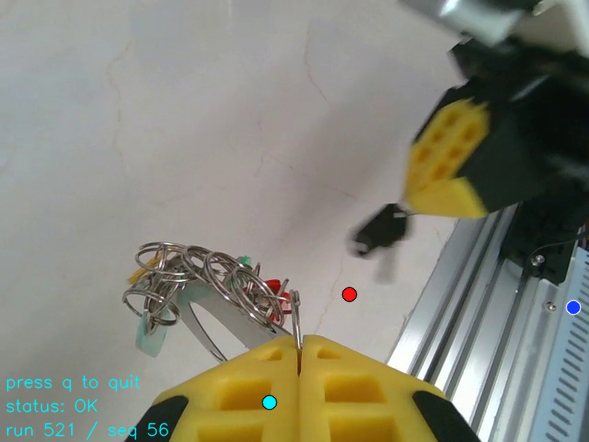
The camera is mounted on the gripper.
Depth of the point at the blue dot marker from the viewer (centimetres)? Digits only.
38.3

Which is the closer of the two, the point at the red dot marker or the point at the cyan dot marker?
point at the cyan dot marker

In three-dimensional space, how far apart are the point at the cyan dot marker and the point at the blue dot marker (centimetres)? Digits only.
44.1

